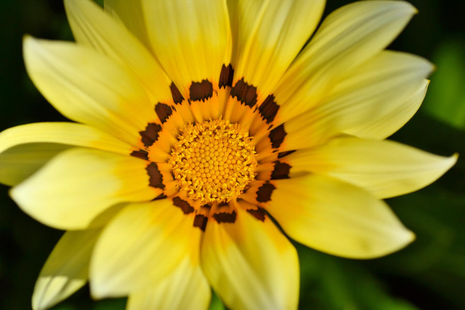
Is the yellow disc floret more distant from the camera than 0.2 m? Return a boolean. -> False
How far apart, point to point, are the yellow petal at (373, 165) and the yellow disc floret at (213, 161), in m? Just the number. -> 0.03
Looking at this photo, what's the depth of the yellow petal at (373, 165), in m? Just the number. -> 0.12
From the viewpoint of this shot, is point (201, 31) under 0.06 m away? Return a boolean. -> False
